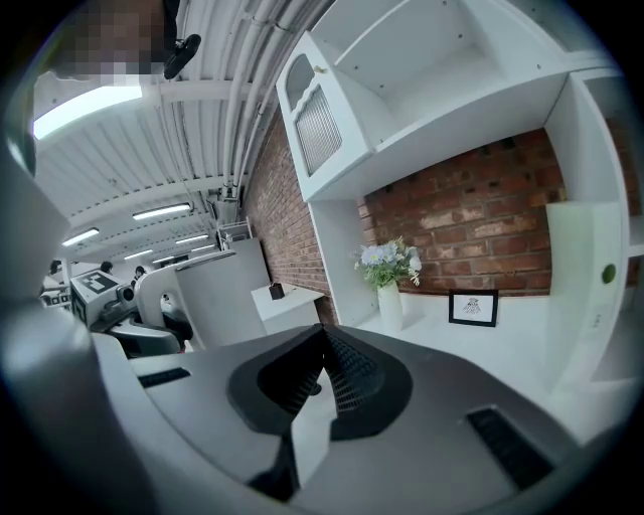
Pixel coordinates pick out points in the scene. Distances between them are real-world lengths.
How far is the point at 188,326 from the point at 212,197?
368.5 centimetres

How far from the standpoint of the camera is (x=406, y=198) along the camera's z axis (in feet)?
1.784

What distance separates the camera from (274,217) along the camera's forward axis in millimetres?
1726

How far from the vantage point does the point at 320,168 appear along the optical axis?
0.416 metres

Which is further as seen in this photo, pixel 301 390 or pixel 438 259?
pixel 438 259

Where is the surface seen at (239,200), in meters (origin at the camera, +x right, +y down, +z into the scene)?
(-1.836, -1.099, 3.027)

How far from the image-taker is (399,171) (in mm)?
414

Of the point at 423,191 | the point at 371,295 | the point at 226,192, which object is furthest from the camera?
the point at 226,192

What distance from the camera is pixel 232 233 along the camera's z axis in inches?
106.95

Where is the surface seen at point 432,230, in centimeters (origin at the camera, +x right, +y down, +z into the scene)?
(40.4, -7.3, 49.4)

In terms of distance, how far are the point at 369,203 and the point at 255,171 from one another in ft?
6.725

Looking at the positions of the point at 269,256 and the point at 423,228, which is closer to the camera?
the point at 423,228

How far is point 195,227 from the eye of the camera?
3.287 metres

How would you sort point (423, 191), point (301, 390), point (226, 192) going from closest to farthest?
point (301, 390)
point (423, 191)
point (226, 192)

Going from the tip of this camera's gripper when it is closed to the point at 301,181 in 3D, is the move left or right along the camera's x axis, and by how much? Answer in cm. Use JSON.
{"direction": "left", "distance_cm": 7.1}

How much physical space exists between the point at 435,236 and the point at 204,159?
10.022 feet

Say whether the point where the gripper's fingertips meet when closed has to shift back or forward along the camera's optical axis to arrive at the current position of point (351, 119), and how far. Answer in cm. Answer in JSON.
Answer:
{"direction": "forward", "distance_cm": 17.3}

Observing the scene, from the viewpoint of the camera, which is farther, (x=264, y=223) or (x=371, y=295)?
(x=264, y=223)

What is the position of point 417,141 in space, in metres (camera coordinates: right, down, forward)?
(0.195, -0.227, 0.246)

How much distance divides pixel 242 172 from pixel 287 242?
1452mm

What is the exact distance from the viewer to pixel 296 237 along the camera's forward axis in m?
1.400

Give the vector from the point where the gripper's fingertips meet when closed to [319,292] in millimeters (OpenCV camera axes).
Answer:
(-26, 310, 1187)

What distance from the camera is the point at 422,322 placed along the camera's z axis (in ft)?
1.512

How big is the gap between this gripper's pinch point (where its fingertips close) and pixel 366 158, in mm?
341

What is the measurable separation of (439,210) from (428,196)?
6.5 cm

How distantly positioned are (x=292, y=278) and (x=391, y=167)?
1.533 meters

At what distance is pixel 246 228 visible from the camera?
2853 millimetres
